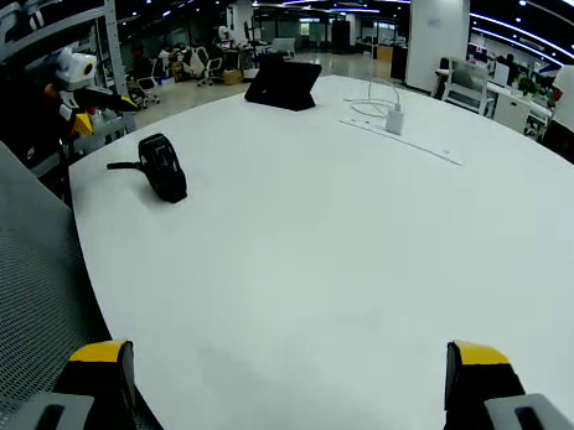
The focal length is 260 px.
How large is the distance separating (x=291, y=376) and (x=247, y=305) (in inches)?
3.04

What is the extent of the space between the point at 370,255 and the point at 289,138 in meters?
0.323

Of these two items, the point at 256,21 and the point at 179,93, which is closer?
the point at 179,93

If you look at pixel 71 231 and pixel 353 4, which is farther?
pixel 353 4

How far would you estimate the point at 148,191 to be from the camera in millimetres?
382

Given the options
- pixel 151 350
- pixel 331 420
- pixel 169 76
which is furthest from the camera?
pixel 169 76

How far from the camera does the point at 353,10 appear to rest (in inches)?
204.30

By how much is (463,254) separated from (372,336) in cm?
16.0

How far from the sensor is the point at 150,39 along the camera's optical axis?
4.498m

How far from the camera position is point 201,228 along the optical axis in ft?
1.008

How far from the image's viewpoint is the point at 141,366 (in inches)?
6.79

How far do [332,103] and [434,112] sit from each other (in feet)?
1.129

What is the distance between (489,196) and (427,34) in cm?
601.5

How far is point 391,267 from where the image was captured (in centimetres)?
25.3

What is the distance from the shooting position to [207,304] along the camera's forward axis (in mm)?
226

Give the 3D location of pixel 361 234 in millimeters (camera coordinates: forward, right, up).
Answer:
(292, 85, -22)

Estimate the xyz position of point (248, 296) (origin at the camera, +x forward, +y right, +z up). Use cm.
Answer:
(23.2, -3.5, -7.5)

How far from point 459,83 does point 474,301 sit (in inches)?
117.52

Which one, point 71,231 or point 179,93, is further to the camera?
point 179,93

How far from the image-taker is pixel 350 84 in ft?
3.163

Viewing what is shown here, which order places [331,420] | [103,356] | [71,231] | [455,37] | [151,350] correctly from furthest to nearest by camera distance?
[455,37] → [71,231] → [151,350] → [331,420] → [103,356]

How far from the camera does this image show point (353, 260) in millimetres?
263

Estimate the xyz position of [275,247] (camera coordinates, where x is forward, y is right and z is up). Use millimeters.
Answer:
(281, -12, -35)
